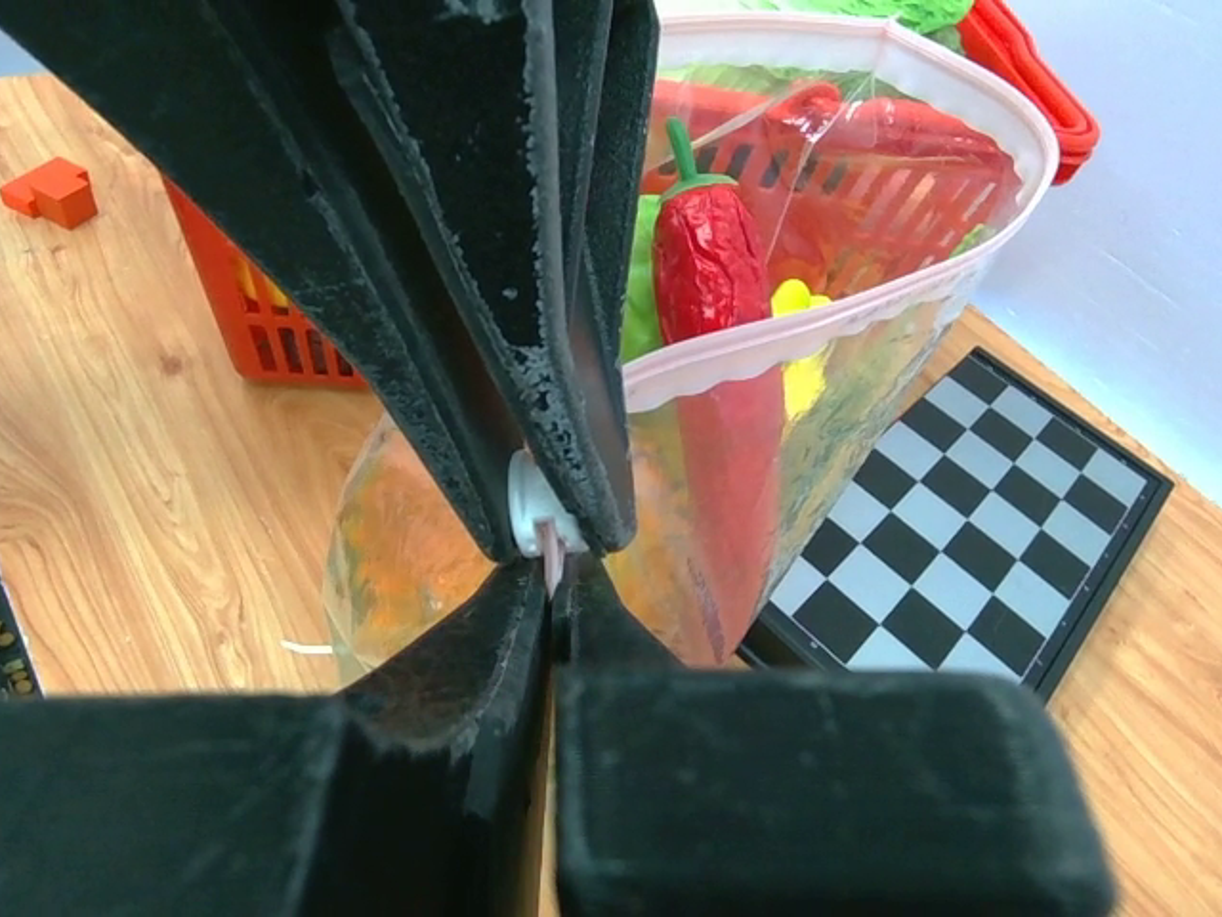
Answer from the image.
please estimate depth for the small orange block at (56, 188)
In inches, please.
21.2

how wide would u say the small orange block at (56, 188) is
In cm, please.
5.0

